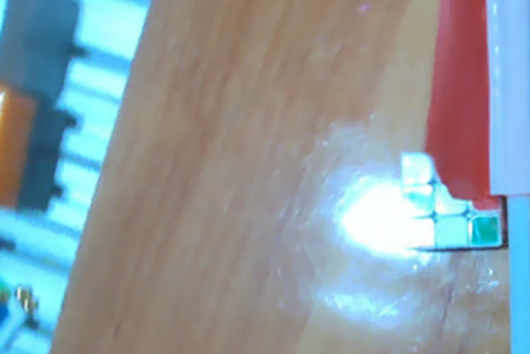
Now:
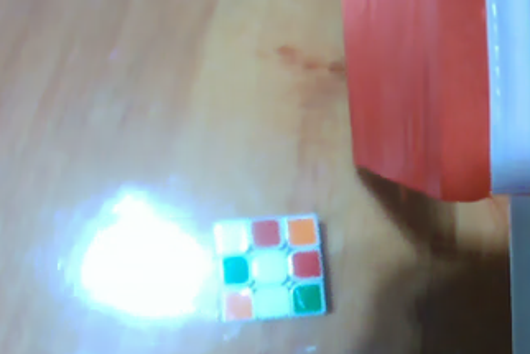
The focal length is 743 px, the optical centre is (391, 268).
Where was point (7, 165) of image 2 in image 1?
[239, 104]
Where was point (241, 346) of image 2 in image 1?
[431, 276]
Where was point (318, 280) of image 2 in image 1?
[500, 212]
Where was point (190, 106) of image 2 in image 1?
[394, 45]
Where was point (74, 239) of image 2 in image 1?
[291, 171]
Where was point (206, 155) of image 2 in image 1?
[407, 92]
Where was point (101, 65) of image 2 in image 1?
[318, 10]
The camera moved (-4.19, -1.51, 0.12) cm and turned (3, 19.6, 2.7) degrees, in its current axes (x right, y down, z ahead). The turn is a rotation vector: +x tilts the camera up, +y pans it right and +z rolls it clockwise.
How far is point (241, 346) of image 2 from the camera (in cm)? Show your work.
Match in image 1: (431, 276)
Lens distortion: small
With the camera's turn undone = (431, 276) rotated by (-3, -19.6, -2.7) degrees = (172, 321)
Disparity in x = 172 - 241 = -69 px
Pixels from centre = 172 - 391 = -219 px
Depth = (focal length * move right - pixels from centre * move ahead) / disparity = (743 * (-4.19) - (-219) * 0.12) / (-69) = (-3113.17 - (-26.28)) / (-69) = -3086.89 / (-69) = 44.7 cm
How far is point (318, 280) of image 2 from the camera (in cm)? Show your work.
Match in image 1: (500, 212)
Lens distortion: small
With the camera's turn undone = (500, 212) rotated by (-3, -19.6, -2.7) degrees = (241, 252)
Disparity in x = 241 - 318 = -77 px
Pixels from centre = 241 - 391 = -150 px
Depth = (focal length * move right - pixels from centre * move ahead) / disparity = (743 * (-4.19) - (-150) * 0.12) / (-77) = (-3113.17 - (-18)) / (-77) = -3095.17 / (-77) = 40.2 cm
